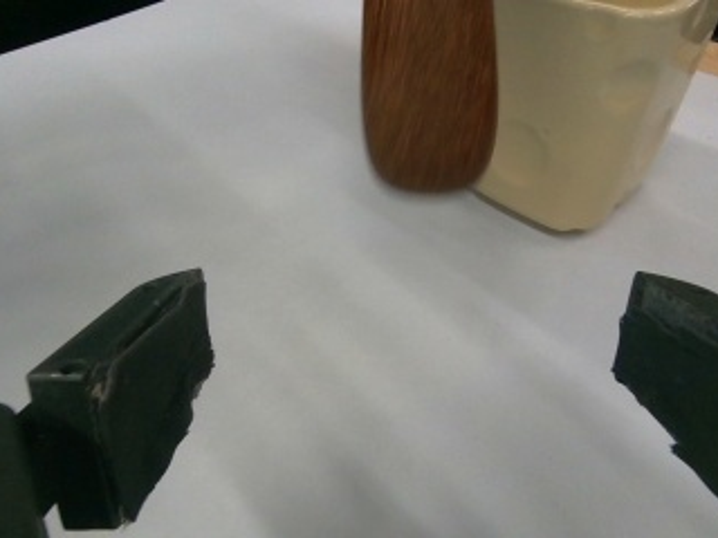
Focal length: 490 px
<question>Let me know the depth of the spot at <23, 128>. Use centimeters.</question>
<answer>35.3</answer>
<question>Is the spot at <236, 75> at less than 30 cm from the camera? (yes/no)</question>
<answer>No</answer>
<question>If you measured from the camera, would the spot at <512, 54> or the spot at <348, 263> be closer?</question>
<answer>spot at <512, 54></answer>
<question>Say whether the spot at <297, 433> sits closer to the lens than the spot at <10, 211> does. (yes/no)</question>
<answer>Yes</answer>
<question>What is the direct line distance between the spot at <10, 211> and the spot at <512, 54>? Use centimeters.</question>
<answer>29.2</answer>
<question>how far is it the spot at <23, 128> to the spot at <348, 263>
Use centimeters.</question>
<answer>28.1</answer>
